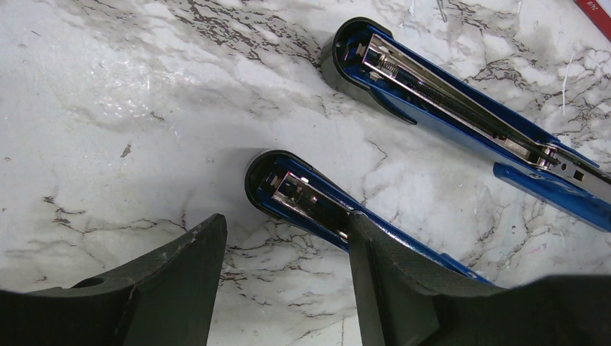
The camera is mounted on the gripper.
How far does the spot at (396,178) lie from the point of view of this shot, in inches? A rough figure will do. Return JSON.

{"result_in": 7}

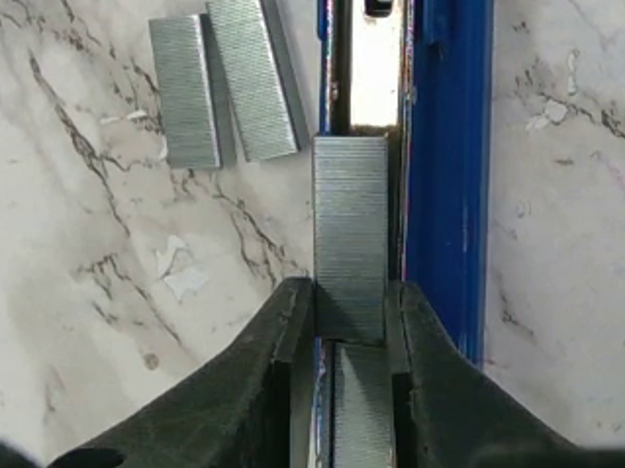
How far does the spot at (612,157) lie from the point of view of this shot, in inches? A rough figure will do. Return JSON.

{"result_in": 6}

